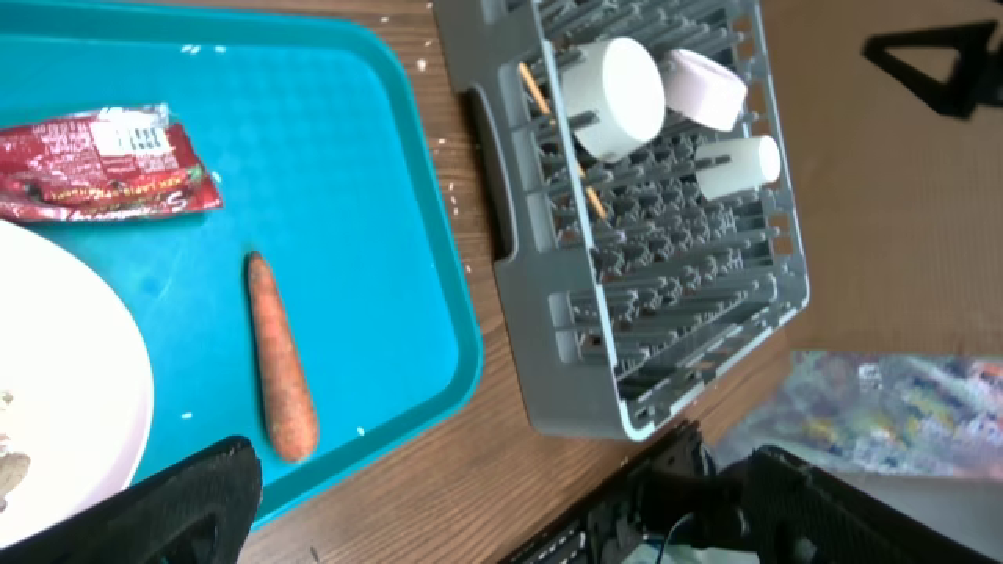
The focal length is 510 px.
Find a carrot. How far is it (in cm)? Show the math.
Pixel: (290, 415)
Opposite edges: (270, 270), (297, 461)
Apparent size = √((297 − 270)² + (461 − 270)²) = 193 px
Real size ≈ 11.8 cm
Distance from the camera = focal length × real size ÷ apparent size = 510 × 11.8 ÷ 193 = 31.2 cm
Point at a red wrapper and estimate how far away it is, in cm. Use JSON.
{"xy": [102, 165], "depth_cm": 26.6}
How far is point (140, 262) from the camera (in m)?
0.280
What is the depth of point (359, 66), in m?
0.384
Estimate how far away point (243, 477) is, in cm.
9.0
